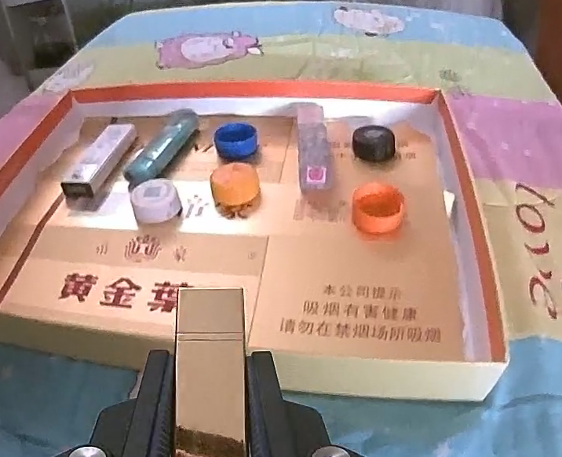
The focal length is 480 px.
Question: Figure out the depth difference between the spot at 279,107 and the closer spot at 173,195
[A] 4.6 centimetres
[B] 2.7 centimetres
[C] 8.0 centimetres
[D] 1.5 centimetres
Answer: C

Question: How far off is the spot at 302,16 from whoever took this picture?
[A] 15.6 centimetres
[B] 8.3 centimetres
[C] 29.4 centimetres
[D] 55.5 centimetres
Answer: D

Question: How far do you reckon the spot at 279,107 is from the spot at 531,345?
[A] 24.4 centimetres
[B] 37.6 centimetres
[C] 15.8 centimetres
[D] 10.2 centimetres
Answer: A

